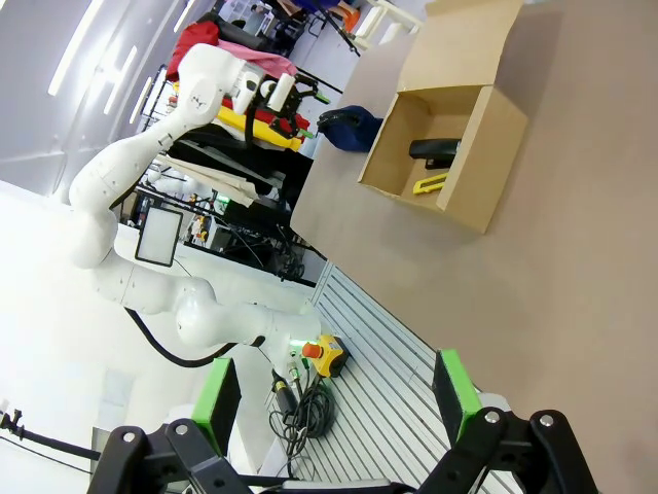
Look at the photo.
**Which one is more distant from the lens: point column 423, row 274 or point column 624, row 373? Tell me briefly.**
It's point column 423, row 274.

**Does the gap between the lens and point column 45, row 68 exceed 490 centimeters? Reply YES or NO.**
NO.

**Tell me which of point column 368, row 35 and point column 141, row 258 sits nearer to the lens. Tell me briefly.**
Point column 141, row 258, I think.

**Now determine: point column 41, row 100 or point column 502, row 285, which is farther from the camera? Tell me briefly.**
It's point column 41, row 100.

**How far from point column 141, row 258 is point column 624, row 373? No need to be exact. Tell me briefly.**
I get 121 centimeters.

**How much is the distance from point column 502, row 285 to point column 423, row 274? No need to be exact. Tell me briefly.**
15 centimeters or so.

